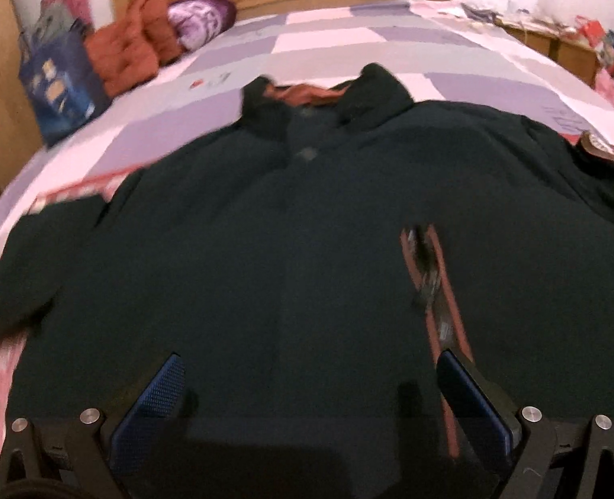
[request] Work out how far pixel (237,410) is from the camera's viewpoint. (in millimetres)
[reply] 109 millimetres.
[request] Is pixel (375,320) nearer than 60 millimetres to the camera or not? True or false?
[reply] False.
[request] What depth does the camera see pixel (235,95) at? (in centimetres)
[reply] 36.6 centimetres.
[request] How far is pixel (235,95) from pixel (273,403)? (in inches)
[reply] 17.2 inches.
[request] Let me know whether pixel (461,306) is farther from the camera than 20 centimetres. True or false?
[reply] False.
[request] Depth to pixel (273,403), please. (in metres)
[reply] 0.110 metres.
